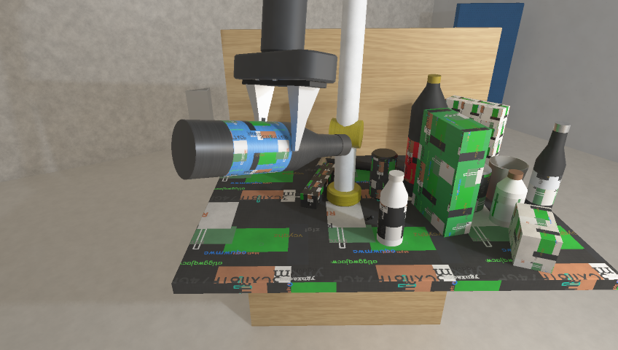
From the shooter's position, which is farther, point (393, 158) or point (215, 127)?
point (393, 158)

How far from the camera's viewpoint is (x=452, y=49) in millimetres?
1207

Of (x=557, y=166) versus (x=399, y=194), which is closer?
(x=399, y=194)

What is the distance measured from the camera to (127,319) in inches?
70.93

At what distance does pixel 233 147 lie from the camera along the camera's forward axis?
1.237 feet

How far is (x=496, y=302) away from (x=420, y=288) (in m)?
1.430

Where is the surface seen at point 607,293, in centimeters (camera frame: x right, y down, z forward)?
(153.6, 60.9, 193.2)

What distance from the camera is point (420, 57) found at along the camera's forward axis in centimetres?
121.9

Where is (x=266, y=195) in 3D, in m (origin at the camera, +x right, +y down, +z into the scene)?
(-0.114, 0.056, 1.006)

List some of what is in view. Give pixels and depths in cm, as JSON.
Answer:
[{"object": "bottle", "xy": [507, 197], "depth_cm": 83.7}, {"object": "can", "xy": [381, 170], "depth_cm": 94.0}, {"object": "box", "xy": [318, 187], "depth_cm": 96.6}]

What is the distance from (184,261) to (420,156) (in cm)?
57.8

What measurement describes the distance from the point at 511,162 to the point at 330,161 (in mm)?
492

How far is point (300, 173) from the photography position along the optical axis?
1.126 meters

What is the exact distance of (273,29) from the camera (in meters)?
0.401

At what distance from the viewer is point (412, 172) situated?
96.5cm

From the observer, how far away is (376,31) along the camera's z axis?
118.2 cm

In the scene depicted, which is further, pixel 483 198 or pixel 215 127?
pixel 483 198

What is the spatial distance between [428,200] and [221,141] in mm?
636
